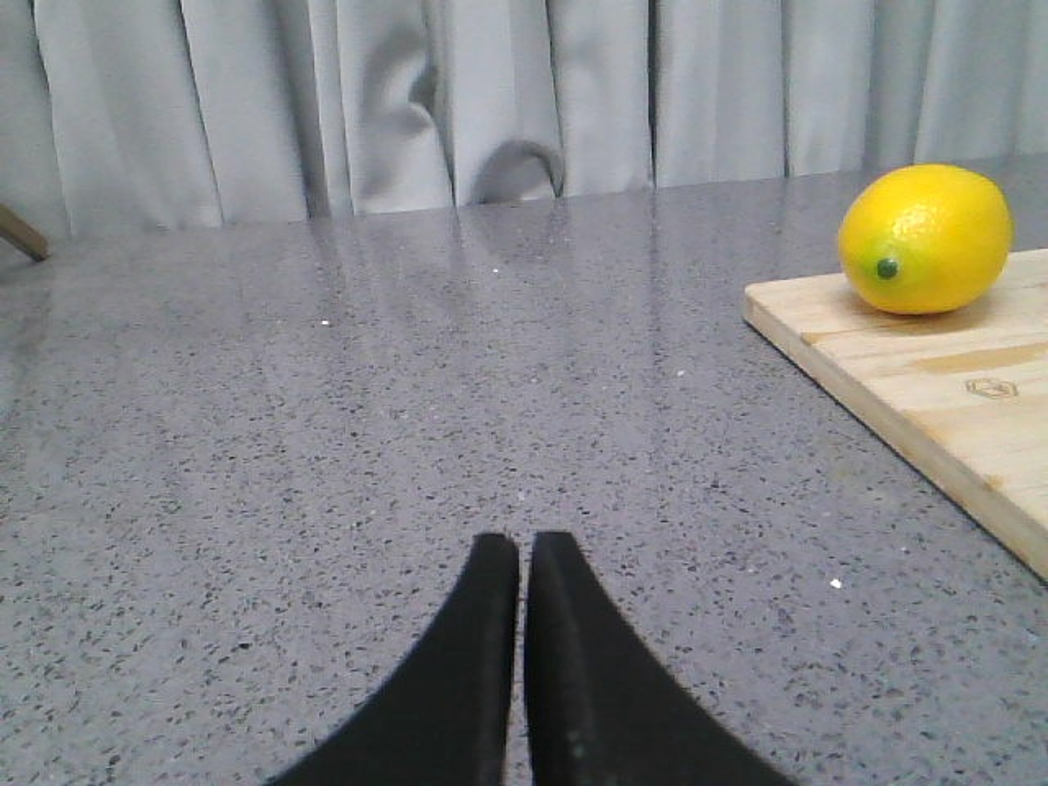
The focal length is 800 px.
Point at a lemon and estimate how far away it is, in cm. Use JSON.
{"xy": [926, 238], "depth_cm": 32.4}
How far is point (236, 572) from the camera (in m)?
0.258
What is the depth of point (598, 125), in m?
0.709
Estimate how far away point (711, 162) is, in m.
0.726
